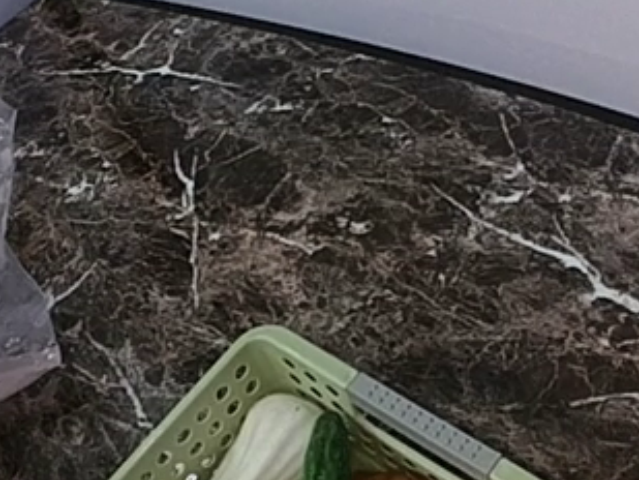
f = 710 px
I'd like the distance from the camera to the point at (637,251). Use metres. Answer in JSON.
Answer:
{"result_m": 0.425}
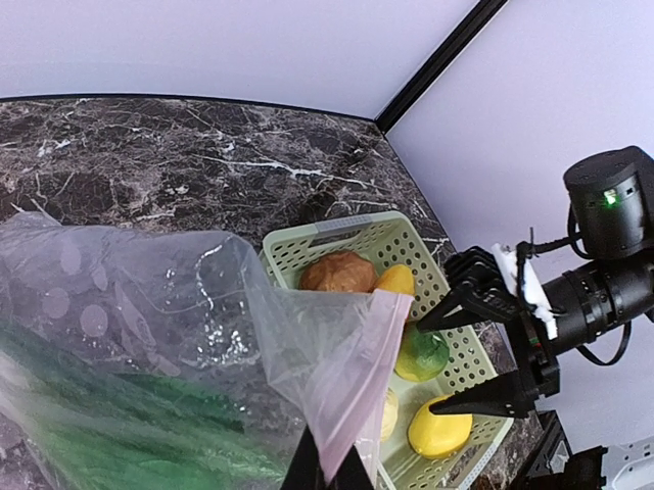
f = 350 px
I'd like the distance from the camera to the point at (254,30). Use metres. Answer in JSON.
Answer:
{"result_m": 0.435}
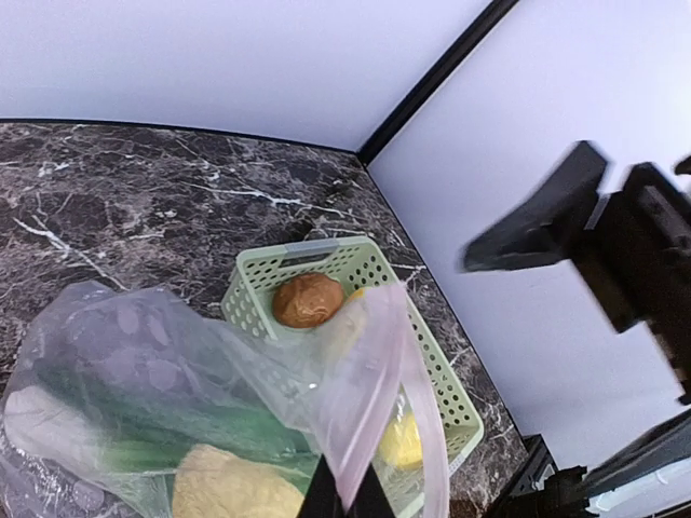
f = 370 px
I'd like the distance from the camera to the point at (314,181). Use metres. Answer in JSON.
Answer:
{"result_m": 0.644}
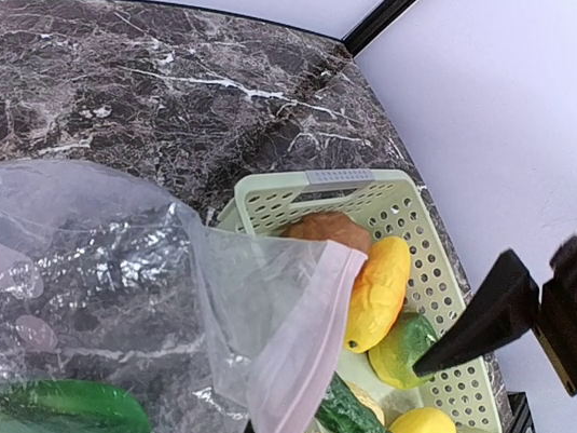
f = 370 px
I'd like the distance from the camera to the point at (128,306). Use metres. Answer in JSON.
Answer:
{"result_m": 0.224}
